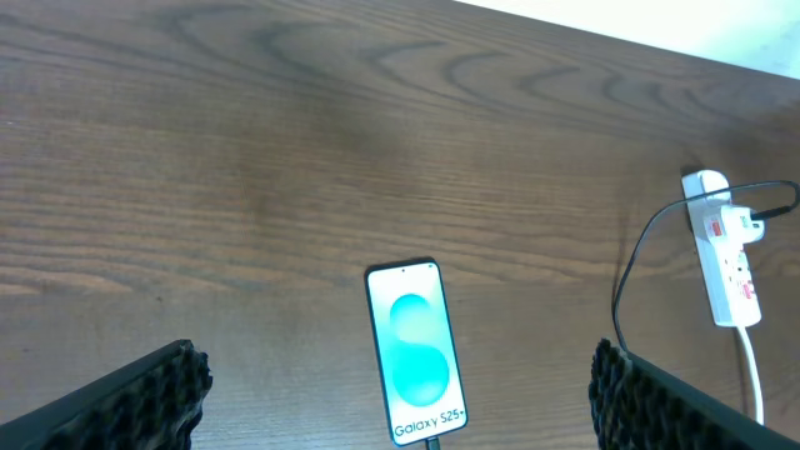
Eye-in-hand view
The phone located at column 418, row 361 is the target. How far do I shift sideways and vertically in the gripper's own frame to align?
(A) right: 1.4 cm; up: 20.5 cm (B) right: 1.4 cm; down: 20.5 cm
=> B
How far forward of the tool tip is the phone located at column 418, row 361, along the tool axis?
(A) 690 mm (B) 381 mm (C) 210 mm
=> C
